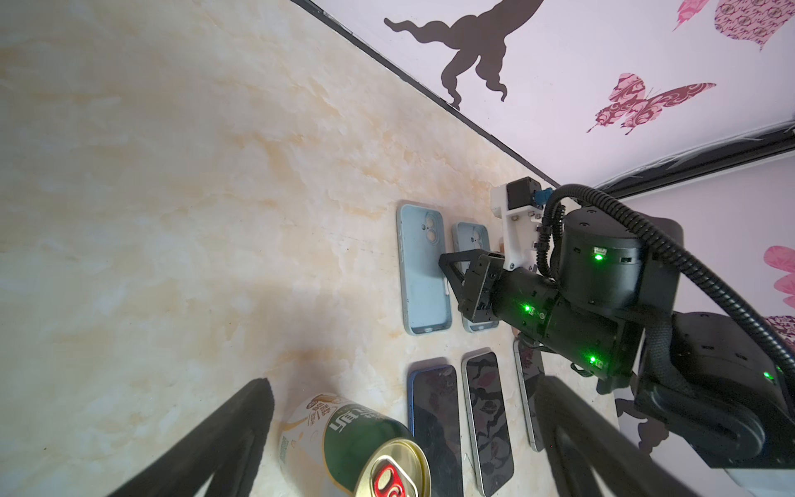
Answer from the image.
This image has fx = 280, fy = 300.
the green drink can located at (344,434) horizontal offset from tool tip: left by 0.03m
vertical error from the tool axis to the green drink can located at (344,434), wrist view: down by 0.09m
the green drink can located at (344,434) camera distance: 0.17m
